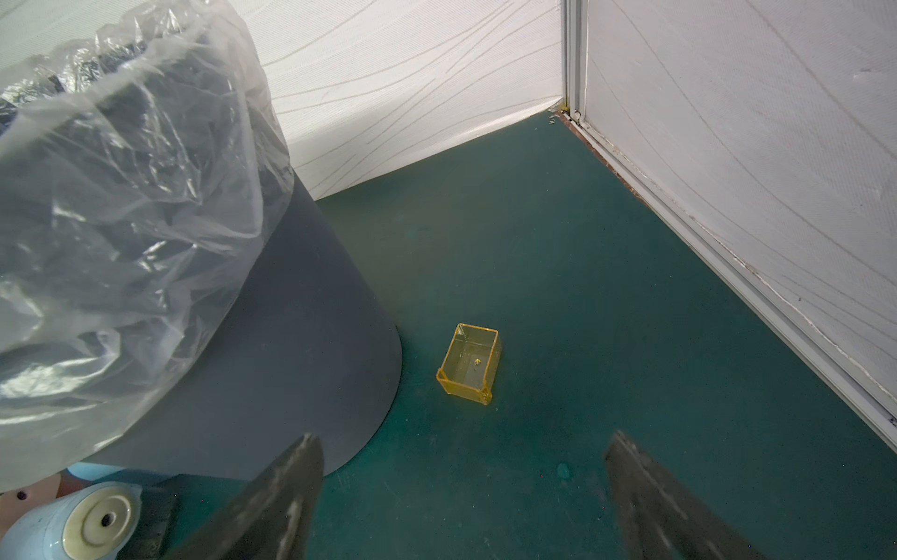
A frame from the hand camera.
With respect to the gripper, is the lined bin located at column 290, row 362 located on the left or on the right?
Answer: left
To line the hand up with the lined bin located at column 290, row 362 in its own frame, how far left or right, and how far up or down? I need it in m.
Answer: left by 0.111 metres and down by 0.051 metres
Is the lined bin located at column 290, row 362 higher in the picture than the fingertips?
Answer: yes
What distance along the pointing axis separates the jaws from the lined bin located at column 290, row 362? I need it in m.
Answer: roughly 0.093 metres
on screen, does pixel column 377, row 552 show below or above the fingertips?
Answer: below
